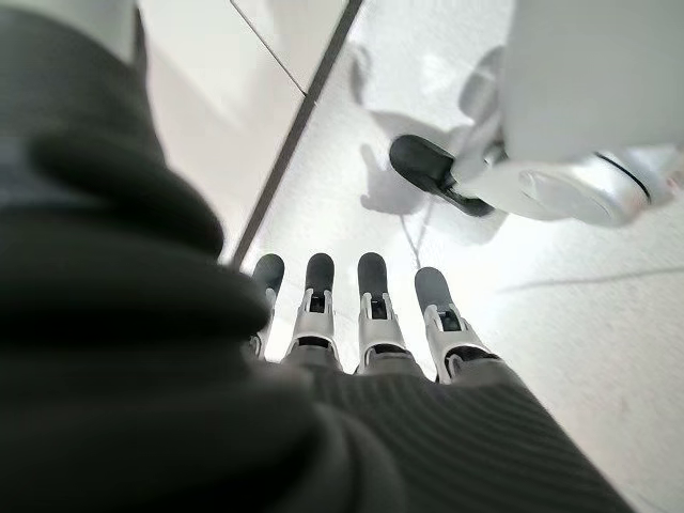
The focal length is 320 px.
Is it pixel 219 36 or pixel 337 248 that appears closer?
pixel 219 36

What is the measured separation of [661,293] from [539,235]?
6.76 inches

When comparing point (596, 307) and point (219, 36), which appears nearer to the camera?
point (219, 36)

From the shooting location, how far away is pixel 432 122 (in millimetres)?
520

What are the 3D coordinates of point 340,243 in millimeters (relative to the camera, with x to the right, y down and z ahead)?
(45, -30, 565)

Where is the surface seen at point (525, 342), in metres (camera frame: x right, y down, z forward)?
(0.322, 0.126, 0.488)

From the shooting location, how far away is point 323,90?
1.844ft

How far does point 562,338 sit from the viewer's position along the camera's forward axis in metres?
0.473

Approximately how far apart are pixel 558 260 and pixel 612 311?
0.100m

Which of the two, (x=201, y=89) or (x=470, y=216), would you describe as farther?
(x=470, y=216)

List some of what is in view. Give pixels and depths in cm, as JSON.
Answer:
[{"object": "floor", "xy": [599, 322], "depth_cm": 45.7}]

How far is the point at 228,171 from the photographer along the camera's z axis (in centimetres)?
42.0

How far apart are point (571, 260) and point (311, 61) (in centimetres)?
47.8

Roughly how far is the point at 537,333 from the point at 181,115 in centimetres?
56.0

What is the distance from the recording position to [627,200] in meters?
0.184

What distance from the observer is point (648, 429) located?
43.5 centimetres

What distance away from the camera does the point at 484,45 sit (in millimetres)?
496

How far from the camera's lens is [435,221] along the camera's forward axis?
52.3cm
